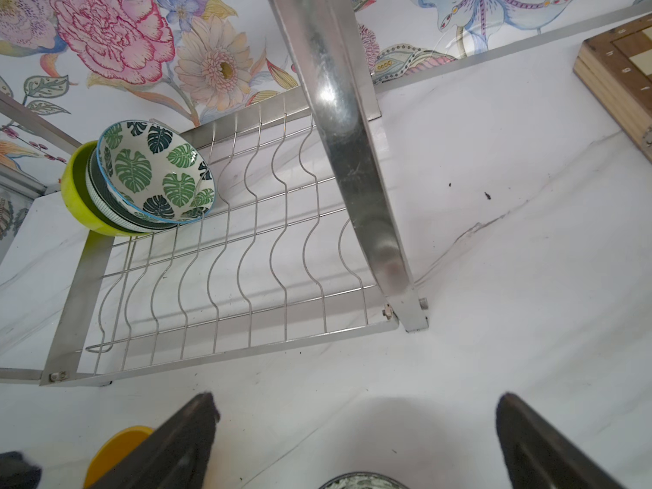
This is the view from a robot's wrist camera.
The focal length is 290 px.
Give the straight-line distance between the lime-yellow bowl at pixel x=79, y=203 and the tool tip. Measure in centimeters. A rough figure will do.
37 centimeters
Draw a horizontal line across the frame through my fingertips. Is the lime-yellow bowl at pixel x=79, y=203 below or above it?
above
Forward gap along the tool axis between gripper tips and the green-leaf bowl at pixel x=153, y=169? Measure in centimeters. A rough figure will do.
31 centimeters
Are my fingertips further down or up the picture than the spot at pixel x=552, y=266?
down
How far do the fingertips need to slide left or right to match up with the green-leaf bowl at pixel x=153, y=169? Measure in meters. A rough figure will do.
0.25 meters left
